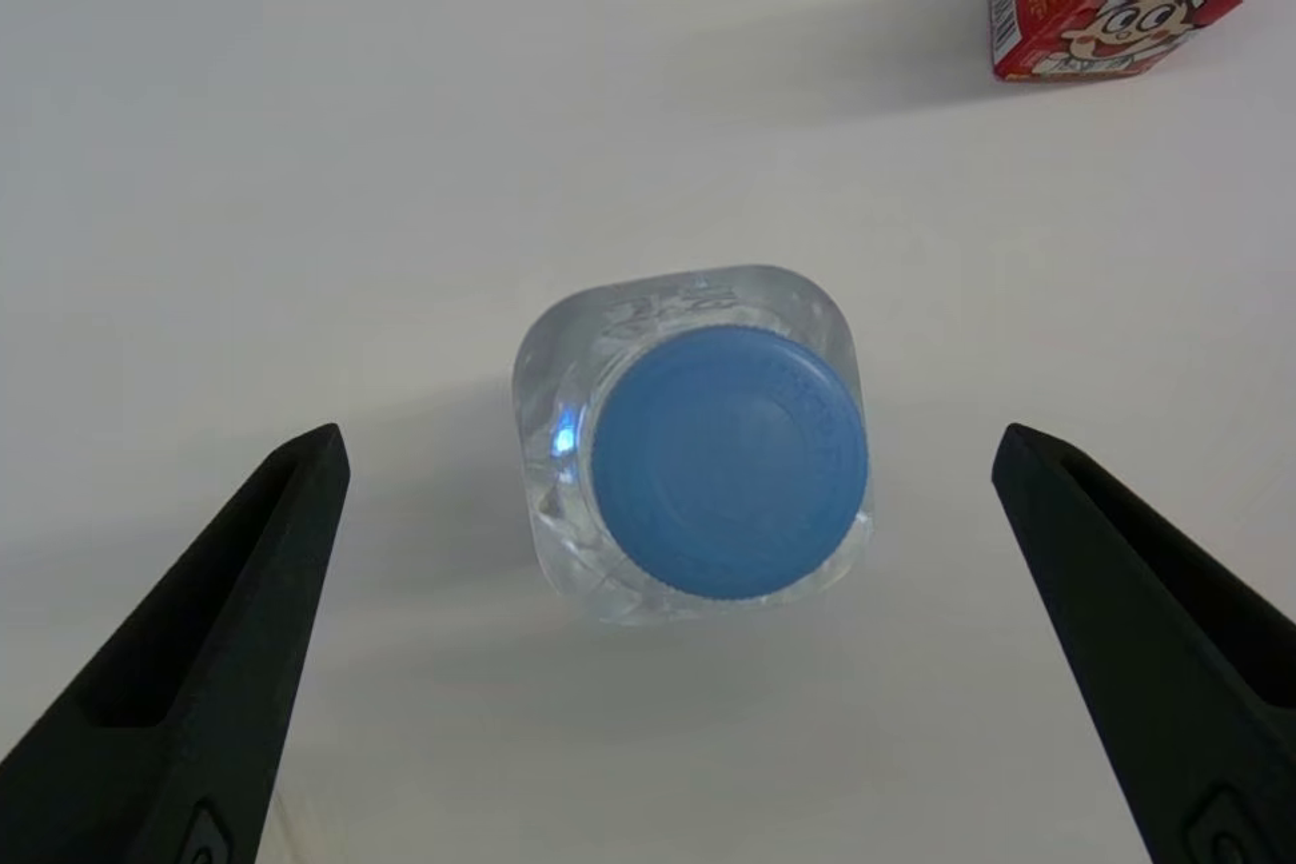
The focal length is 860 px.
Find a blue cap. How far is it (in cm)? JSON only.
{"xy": [732, 432], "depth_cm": 9.7}
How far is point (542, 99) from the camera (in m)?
0.27
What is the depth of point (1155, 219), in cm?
26.6
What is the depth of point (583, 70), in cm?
26.5
